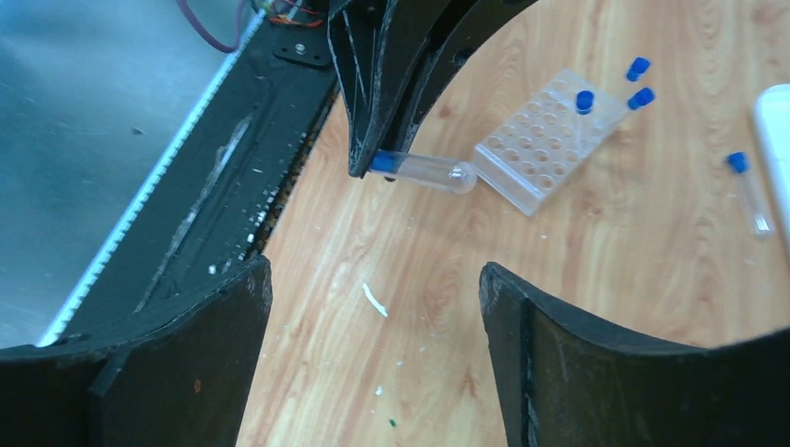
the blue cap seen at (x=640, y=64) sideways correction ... right: 20.9 cm
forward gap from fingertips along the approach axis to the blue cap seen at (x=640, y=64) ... 22.5 cm
